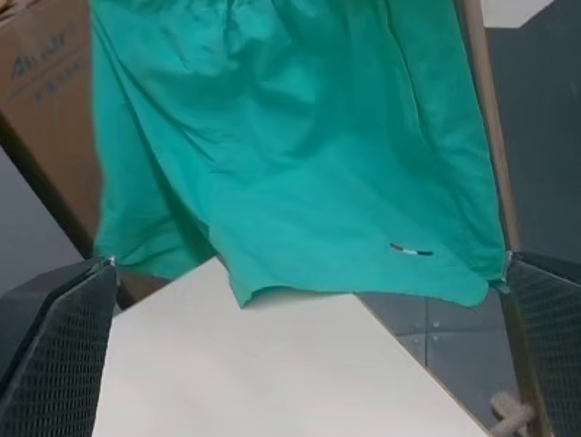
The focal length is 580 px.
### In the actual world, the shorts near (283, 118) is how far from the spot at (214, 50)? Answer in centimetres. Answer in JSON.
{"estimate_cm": 8.4}

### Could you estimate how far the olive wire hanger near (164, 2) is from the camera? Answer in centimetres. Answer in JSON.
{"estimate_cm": null}

